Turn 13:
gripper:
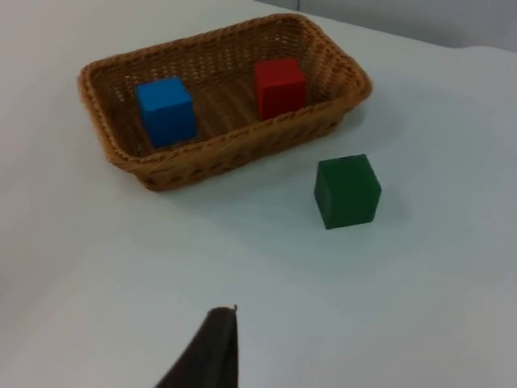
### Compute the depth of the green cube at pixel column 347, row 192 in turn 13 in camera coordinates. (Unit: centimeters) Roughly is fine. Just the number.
45

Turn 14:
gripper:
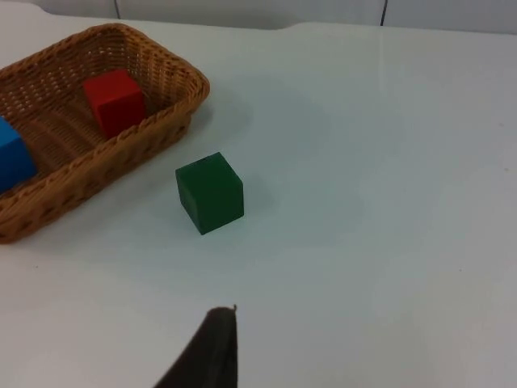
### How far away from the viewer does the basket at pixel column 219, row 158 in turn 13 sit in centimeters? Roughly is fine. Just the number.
50

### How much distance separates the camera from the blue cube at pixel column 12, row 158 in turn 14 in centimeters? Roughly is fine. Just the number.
48

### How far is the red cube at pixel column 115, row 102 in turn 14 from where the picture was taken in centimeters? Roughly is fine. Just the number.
51

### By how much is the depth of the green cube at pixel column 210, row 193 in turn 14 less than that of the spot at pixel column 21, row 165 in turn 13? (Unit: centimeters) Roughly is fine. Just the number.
10

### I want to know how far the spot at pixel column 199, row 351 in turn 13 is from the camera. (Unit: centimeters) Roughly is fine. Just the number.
9

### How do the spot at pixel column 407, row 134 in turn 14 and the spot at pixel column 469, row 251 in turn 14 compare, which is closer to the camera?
spot at pixel column 469, row 251 in turn 14

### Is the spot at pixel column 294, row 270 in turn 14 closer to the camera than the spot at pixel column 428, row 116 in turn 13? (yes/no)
yes

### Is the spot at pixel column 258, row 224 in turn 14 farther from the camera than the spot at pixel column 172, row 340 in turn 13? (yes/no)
yes

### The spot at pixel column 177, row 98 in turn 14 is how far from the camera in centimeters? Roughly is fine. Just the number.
57

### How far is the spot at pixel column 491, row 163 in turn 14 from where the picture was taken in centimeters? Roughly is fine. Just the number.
54

